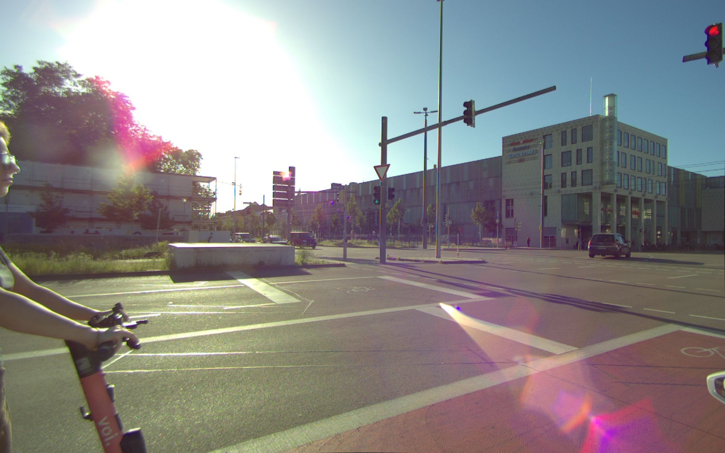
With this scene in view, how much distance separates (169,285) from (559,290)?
31.0 ft

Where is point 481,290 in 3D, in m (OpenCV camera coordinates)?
(2.76, 1.40, 8.83)

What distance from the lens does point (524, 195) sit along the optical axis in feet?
229

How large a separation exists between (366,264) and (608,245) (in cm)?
1796

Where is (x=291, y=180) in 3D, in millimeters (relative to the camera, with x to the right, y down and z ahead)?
(-6611, -4194, 33380)

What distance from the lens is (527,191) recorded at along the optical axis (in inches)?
2726

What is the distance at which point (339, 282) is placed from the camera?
9.57m

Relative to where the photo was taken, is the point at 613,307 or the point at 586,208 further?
the point at 586,208

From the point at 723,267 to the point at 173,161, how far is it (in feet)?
224

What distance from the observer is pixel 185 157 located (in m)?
63.1

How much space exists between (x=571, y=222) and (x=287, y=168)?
185 feet

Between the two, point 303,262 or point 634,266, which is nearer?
point 303,262

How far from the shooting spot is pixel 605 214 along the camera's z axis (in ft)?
225

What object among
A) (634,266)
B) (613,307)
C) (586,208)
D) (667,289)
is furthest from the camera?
(586,208)

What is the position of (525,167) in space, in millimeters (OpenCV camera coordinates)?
(30069, -11169, 69840)

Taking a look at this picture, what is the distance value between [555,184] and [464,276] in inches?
2452

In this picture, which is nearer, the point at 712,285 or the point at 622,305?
the point at 622,305

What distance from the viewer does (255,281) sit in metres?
9.59

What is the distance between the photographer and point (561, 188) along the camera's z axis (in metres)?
64.4

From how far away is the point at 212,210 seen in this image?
48679 mm

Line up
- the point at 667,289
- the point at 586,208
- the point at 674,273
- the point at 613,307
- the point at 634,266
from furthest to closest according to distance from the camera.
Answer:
1. the point at 586,208
2. the point at 634,266
3. the point at 674,273
4. the point at 667,289
5. the point at 613,307

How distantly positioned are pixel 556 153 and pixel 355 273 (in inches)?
2558

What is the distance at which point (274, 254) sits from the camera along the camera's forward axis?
1329 centimetres
